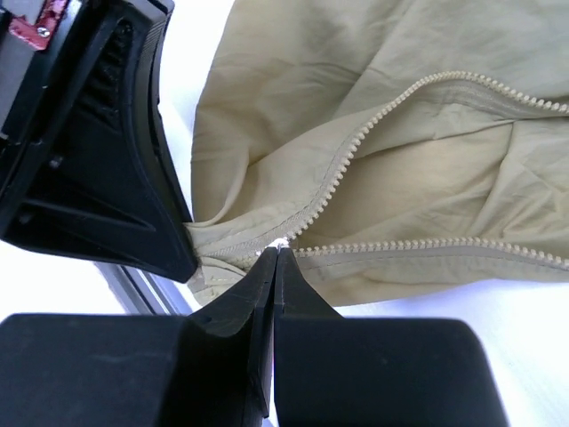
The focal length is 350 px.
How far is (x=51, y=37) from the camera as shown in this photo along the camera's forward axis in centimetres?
9.2

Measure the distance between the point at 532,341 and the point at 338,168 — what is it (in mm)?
156

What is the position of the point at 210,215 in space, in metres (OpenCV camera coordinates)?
(-0.043, 0.003, 0.183)

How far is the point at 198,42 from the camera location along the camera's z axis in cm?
23.6

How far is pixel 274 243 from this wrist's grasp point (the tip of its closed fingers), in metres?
0.012

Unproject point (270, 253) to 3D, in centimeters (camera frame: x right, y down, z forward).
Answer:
(-0.9, 1.6, 13.7)

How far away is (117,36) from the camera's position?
0.102m

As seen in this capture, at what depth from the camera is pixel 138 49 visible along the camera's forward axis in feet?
0.347

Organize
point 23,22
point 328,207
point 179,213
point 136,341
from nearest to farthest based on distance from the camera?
point 136,341, point 23,22, point 179,213, point 328,207

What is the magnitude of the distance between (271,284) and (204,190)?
0.101 m

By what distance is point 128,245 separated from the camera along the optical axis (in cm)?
15.8

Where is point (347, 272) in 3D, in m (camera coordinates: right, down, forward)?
(0.032, 0.036, 0.204)

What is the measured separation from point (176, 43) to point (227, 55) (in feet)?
0.198

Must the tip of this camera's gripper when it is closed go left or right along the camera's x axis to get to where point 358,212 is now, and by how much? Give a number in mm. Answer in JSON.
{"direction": "right", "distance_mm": 47}

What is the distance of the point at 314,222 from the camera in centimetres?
21.5

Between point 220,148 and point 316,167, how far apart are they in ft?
0.184

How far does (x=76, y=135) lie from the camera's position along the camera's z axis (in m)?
0.121

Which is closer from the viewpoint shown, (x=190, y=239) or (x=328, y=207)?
(x=190, y=239)

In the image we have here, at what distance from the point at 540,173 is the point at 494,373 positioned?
121mm

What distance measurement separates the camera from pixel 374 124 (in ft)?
0.629

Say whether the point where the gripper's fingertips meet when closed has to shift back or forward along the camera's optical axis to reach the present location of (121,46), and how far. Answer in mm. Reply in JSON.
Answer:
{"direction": "back", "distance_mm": 45}

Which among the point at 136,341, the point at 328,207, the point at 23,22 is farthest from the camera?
the point at 328,207

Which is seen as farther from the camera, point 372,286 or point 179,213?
point 372,286

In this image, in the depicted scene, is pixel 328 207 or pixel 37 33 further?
pixel 328 207

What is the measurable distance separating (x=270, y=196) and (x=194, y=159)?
0.049 metres

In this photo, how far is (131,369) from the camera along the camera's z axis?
0.100 ft

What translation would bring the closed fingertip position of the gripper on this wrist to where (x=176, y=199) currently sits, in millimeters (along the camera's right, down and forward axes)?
(-47, -24, 9)
